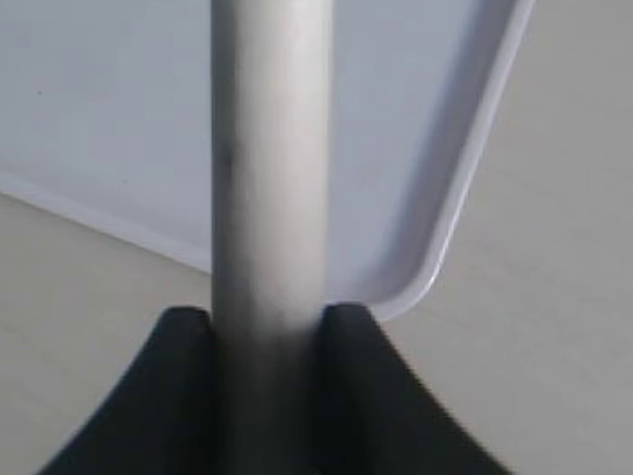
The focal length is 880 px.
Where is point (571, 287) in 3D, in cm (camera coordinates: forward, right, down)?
(32.6, 9.0, 1.7)

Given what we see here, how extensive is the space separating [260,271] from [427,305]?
233 mm

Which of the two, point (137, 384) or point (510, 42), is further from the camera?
point (510, 42)

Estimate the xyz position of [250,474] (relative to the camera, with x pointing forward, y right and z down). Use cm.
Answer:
(10.8, -0.8, 2.7)

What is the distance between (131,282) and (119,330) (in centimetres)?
1.8

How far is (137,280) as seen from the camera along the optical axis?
33.2cm

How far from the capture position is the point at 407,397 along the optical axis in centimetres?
9.5

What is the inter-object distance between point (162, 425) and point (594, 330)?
0.263 m

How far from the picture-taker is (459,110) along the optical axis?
329 millimetres

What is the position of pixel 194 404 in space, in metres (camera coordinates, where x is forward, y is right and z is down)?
(0.094, -0.013, 0.017)

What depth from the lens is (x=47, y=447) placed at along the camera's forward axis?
0.332m

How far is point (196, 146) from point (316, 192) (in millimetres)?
237

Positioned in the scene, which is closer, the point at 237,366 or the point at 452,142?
the point at 237,366

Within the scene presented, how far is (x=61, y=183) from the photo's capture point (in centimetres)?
33.3

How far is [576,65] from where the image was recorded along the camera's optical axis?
328mm

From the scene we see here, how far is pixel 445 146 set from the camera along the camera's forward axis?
329 mm

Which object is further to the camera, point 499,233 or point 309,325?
point 499,233

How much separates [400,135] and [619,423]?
0.124 m

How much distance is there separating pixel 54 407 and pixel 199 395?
0.254 m

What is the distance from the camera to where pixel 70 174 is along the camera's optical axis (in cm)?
33.3

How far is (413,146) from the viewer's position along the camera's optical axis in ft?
1.080
